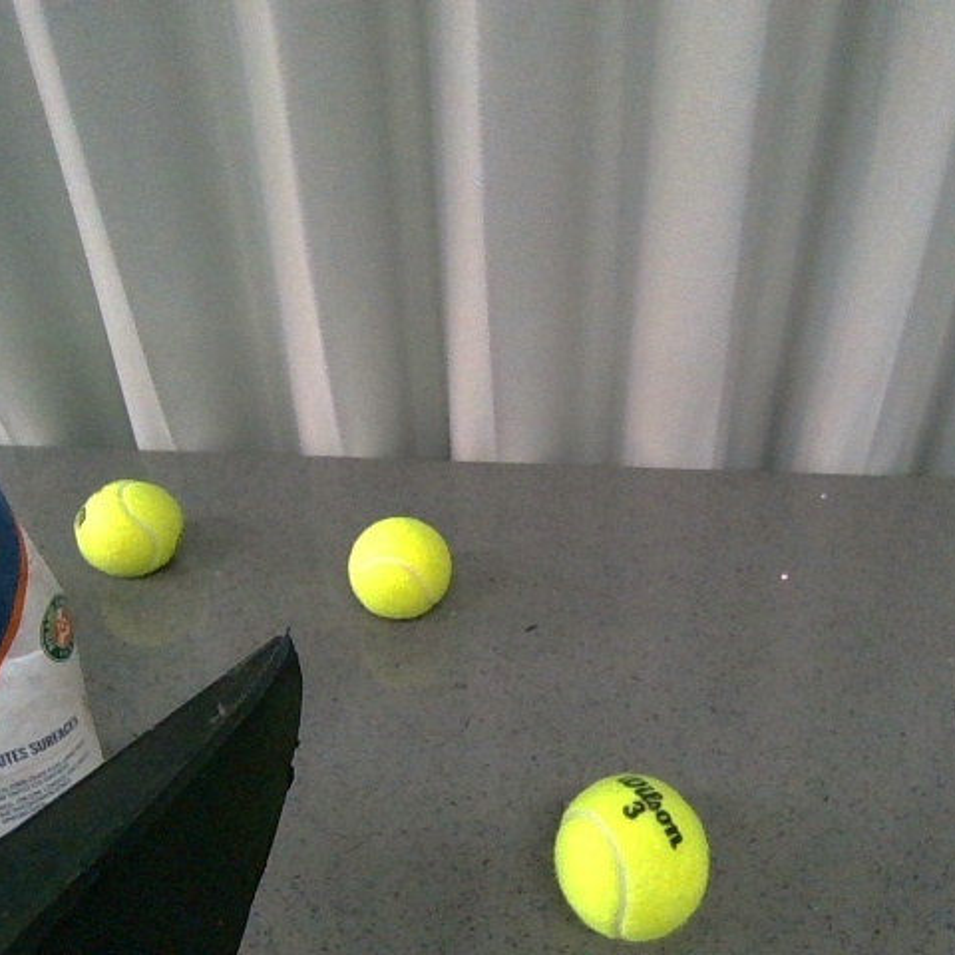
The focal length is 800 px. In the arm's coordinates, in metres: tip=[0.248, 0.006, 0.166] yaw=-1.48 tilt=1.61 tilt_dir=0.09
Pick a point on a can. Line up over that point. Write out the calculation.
Can: at (6, 737)
Going straight down, the gripper lands: below the image
Error right in the image ~ -0.210 m
Error up in the image ~ 0.133 m
Image right, in the arm's axes = (cos(yaw), sin(yaw)) = (cos(-1.48), sin(-1.48)) = (0.091, -0.996)
Image up, in the arm's axes = (-sin(yaw), cos(yaw)) = (0.996, 0.091)
Move = error right * image right + error up * image up = -0.210 * (0.091, -0.996) + 0.133 * (0.996, 0.091) = (0.113, 0.221) m
Goal = tip + move = (0.248, 0.006) + (0.113, 0.221) = (0.361, 0.227) m
Distance to move = sqrt(0.113**2 + 0.221**2) = 0.248 m
Lined up before the move (within 0.02 m)? 0.248 >= 0.02, so no
